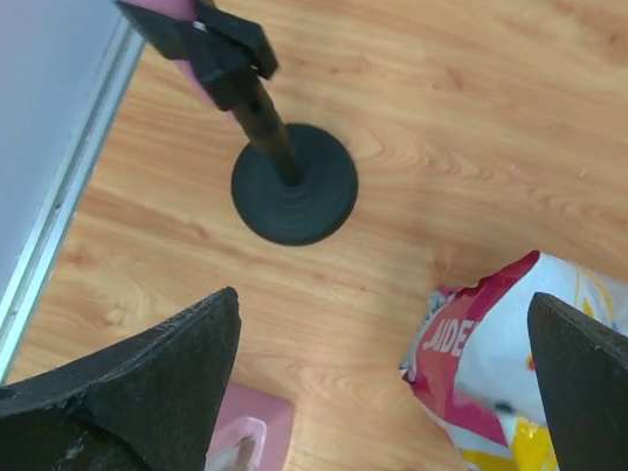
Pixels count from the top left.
(1) Is it the spot at x=434, y=88 or the spot at x=223, y=312 that's farther from the camera? Tell me briefly.
Solution: The spot at x=434, y=88 is the more distant one.
(2) What is the distance between the camera and the spot at x=338, y=461? Measure in centimetres. Tell me briefly.
Solution: 41.0 cm or so.
(3) How far from the camera would you say the spot at x=48, y=303 is? Measure in centimetres. Tell me briefly.
Solution: 46.6 cm, roughly.
(4) Depth of the spot at x=356, y=156 from the viewer? Measure in centimetres. Tell me briefly.
Solution: Around 45.7 cm.
(5) Depth estimate for the spot at x=193, y=192, please. Measure in centimetres. Tell me briefly.
Solution: Roughly 46.9 cm from the viewpoint.
(6) camera to the spot at x=218, y=448 distance pls
Measure in centimetres. Tell me briefly.
Solution: 33.2 cm or so.
